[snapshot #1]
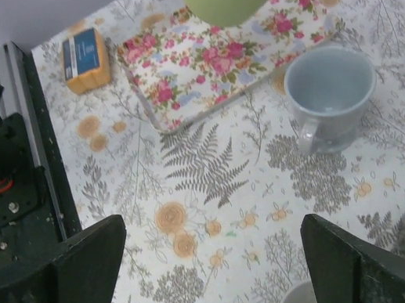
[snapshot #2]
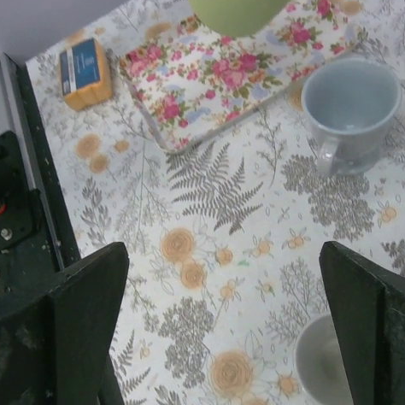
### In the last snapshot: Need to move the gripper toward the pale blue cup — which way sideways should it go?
right

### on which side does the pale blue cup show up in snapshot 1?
right

